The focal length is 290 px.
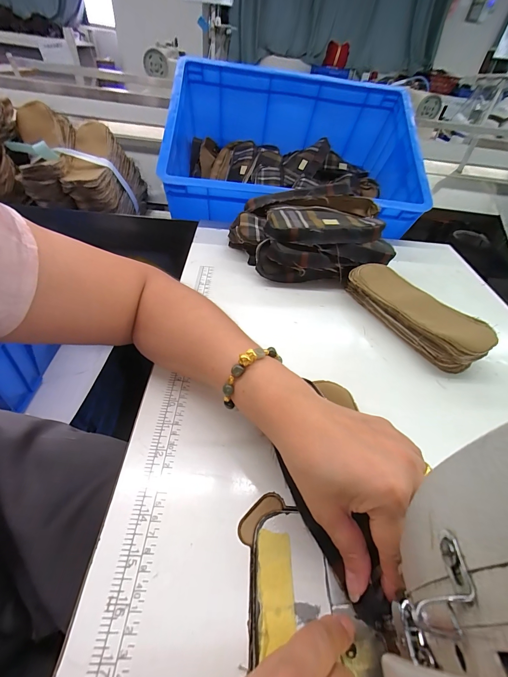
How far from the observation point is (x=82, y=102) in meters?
0.772

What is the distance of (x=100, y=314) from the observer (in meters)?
0.258

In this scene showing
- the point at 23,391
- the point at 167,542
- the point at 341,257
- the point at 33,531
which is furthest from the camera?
the point at 23,391

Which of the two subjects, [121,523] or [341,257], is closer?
[121,523]

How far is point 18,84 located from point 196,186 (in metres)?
0.706

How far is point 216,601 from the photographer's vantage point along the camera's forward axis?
194mm

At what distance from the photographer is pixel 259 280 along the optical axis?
45.6cm

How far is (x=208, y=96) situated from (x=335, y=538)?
85.9cm

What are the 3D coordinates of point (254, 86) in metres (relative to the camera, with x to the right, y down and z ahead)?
(0.001, -0.559, 0.640)

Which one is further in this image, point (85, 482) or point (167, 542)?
point (85, 482)

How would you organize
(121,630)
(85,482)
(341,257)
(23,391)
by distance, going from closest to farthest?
(121,630)
(85,482)
(341,257)
(23,391)

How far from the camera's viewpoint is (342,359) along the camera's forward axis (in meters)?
0.377

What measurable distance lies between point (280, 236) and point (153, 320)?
0.778 ft

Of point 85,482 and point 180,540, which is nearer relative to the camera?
point 180,540

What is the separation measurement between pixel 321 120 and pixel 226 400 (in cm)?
75.9

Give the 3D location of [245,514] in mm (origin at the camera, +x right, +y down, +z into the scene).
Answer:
(-7, 142, 232)

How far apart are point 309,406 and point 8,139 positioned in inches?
28.43

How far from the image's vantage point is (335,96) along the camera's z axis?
0.651 m

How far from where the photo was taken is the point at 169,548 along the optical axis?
0.692 ft

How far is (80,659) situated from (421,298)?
474 mm

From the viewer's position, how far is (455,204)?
2.652 ft

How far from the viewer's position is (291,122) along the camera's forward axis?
0.705 meters

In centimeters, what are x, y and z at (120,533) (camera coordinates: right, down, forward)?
(-9.9, 14.4, 21.4)
